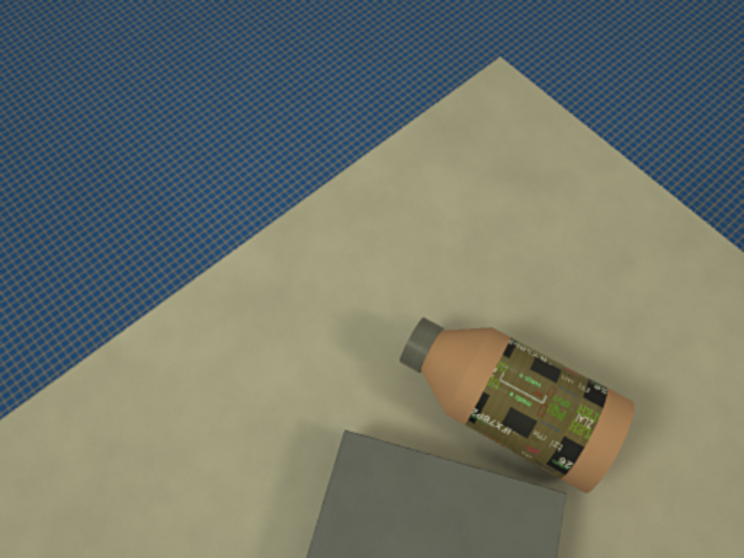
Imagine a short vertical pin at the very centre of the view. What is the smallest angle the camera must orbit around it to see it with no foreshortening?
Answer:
66°.
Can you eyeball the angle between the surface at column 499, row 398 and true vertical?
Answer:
61°.
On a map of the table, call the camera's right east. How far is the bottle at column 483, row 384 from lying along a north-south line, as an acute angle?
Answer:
59°.
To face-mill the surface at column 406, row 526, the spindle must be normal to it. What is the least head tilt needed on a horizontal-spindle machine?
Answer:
90°.
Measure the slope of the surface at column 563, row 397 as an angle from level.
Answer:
6°.
